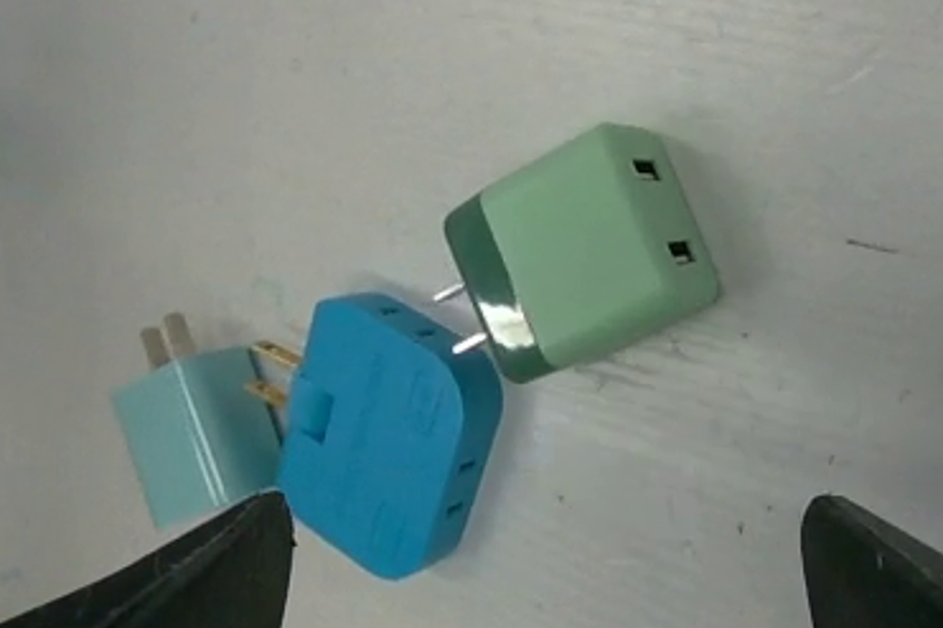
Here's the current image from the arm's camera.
### With image rows numbered from the top starting at zero, is the row number of the blue plug seen at <395, 415> smaller than that of the green charger seen at <580, 255>?
no

### If a robot asked for the leftmost of the blue plug seen at <395, 415> and the green charger seen at <580, 255> picked the blue plug seen at <395, 415>, did it make a mistake?
no

### In the image, which direction should the green charger seen at <580, 255> be nudged to increase its distance from the blue plug seen at <395, 415>, left or right?
right

